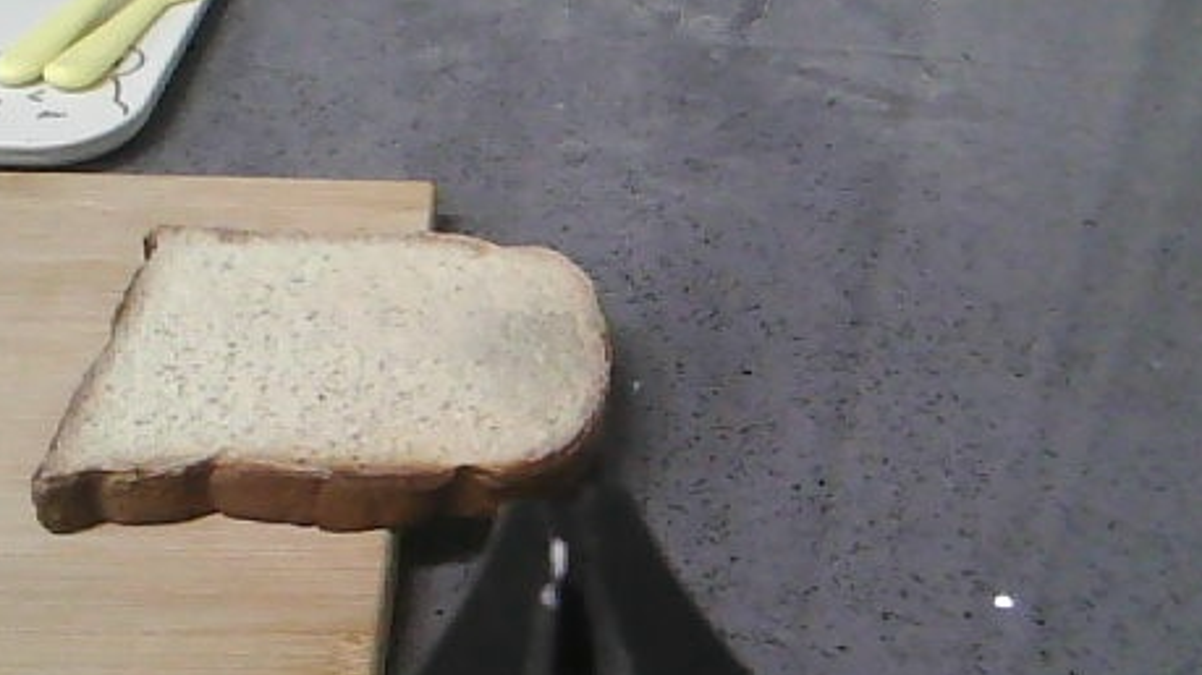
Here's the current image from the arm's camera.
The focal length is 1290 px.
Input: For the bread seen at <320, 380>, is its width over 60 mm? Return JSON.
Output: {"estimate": true}
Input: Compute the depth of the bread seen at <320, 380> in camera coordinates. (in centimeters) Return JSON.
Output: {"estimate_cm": 33.6}
